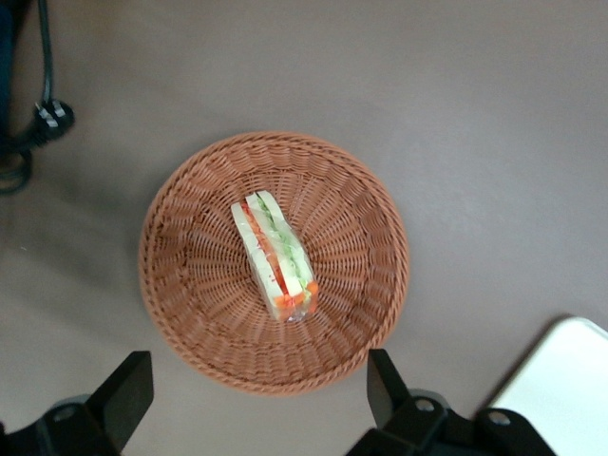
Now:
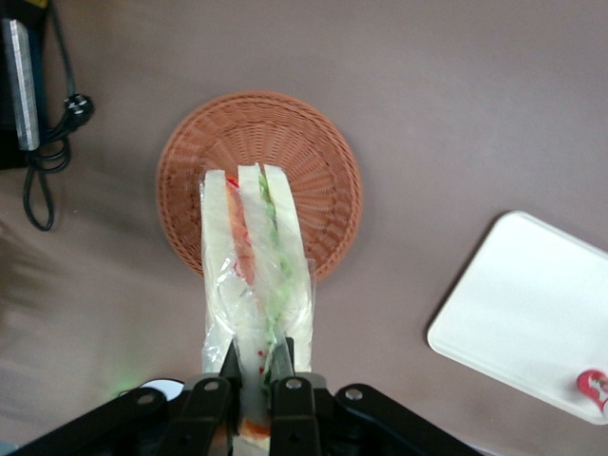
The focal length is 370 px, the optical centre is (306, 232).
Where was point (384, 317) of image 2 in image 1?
hidden
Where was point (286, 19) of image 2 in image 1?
[339, 53]
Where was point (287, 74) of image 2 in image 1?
[330, 118]
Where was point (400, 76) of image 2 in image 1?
[464, 141]
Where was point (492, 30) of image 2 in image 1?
[576, 105]
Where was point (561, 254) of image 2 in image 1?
out of view
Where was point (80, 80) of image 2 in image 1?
[61, 83]
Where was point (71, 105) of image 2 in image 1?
[43, 112]
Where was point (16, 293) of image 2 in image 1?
out of view
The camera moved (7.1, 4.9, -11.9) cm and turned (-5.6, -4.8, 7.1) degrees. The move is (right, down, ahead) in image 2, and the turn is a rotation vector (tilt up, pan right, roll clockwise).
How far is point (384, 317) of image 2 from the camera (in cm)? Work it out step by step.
Match in image 1: hidden, so can't triangulate
Estimated depth ≈ 62.2 cm
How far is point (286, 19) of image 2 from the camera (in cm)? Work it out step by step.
Match in image 1: (339, 53)
Lens distortion: small
With the camera's turn undone = (339, 53) rotated by (5.6, 4.8, -7.1) degrees = (347, -1)
Shift in x = 347 - 286 = 61 px
Pixels from centre = 347 - 306 = 41 px
Depth = (focal length × move right - pixels from centre × move ahead) / shift = (370 × 7.1 - 41 × (-11.9)) / 61 = (2627 - (-487.9)) / 61 = 3114.9 / 61 = 51.1 cm
